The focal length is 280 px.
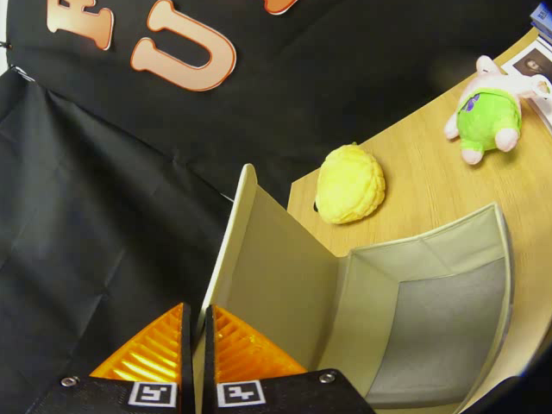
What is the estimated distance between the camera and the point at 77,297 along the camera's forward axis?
70.5 cm

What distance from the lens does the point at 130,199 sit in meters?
0.933

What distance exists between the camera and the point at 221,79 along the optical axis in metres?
0.720

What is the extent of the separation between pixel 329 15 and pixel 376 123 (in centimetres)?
36.2

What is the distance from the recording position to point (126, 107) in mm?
878

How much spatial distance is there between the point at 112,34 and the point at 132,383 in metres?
0.959

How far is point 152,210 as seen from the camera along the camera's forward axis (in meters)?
0.960

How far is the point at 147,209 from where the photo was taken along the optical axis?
0.952m

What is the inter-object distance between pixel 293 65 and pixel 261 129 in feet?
0.918

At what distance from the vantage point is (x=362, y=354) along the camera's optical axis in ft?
1.003

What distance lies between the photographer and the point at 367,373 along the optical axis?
12.22 inches

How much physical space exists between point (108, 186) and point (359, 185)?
0.836 m

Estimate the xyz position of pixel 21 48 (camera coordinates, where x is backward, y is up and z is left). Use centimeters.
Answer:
(-62.2, 76.8, 99.4)

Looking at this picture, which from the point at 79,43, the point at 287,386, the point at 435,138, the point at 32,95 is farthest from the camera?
the point at 32,95

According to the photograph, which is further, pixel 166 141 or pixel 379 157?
pixel 166 141

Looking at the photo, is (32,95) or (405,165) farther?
(32,95)

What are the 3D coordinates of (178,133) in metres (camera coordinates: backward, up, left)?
(-0.957, 0.312, 0.347)

